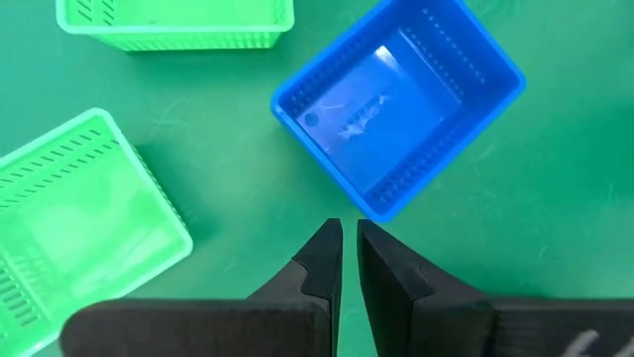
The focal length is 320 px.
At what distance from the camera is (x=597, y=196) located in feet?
1.019

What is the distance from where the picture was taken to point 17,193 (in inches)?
9.02

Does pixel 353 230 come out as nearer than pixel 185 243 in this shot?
No

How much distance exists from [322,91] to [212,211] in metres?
0.134

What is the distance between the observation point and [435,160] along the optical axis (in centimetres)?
22.8

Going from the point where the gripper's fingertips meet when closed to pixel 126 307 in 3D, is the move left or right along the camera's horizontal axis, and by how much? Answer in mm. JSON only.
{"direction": "left", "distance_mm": 31}

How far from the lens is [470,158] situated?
0.968 feet

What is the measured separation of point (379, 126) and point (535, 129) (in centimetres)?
15.7

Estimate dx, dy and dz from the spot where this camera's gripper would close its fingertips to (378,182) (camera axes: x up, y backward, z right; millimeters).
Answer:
(18, -160, 40)

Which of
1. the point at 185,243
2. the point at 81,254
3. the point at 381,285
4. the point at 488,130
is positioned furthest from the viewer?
the point at 488,130

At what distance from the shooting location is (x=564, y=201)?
12.05 inches

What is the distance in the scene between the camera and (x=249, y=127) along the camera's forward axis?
0.271m

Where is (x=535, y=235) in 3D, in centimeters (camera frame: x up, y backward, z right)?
(-5.1, -30.2, 20.5)

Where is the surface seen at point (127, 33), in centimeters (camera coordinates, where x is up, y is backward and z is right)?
(9.9, -21.2, -12.8)

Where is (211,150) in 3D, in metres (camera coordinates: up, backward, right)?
(0.026, -0.267, -0.090)

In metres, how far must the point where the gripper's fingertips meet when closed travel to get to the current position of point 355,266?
0.180

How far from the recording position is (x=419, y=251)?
0.288 meters

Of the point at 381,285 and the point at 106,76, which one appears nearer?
the point at 381,285

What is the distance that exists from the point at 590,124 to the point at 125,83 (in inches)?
16.86

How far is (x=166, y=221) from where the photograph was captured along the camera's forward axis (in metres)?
0.260

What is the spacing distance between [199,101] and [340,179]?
142 millimetres

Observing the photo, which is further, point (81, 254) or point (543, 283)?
point (543, 283)

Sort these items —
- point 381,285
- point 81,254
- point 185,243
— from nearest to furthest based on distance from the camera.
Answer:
point 381,285 < point 185,243 < point 81,254

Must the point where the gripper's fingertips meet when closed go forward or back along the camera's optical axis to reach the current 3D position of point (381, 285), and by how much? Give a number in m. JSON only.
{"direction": "back", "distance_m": 0.035}

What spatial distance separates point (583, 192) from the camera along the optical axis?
1.013 feet

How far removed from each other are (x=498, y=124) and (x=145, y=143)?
0.314 meters

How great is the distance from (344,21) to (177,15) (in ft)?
0.457
